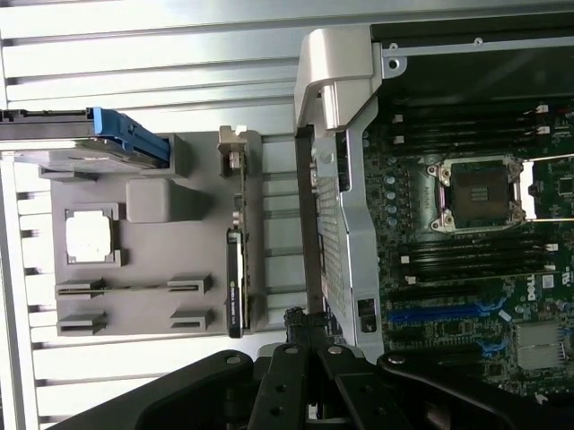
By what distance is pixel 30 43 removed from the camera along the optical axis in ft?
1.21

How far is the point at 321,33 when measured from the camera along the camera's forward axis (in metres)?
0.20

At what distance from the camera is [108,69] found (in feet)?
1.20

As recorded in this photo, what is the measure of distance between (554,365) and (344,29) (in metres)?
0.39

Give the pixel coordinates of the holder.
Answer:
(148, 202)

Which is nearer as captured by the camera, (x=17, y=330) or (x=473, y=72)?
(x=473, y=72)

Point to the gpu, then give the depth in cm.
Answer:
[235, 285], 29.1 cm

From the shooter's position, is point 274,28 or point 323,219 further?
point 274,28

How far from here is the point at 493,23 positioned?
0.20m

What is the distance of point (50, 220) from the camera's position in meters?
0.37

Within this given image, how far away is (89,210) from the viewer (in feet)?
1.15

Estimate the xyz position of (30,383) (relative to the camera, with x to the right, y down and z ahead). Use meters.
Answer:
(-0.273, 0.176, 0.374)

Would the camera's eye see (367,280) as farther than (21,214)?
No

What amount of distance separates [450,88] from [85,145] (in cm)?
28.3

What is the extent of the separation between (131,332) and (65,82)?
27.2 cm

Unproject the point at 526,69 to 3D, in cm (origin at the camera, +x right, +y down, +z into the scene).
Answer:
(17.8, -11.1, 25.8)

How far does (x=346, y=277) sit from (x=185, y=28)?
31.4cm

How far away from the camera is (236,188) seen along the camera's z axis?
36.5cm

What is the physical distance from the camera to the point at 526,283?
14.07 inches
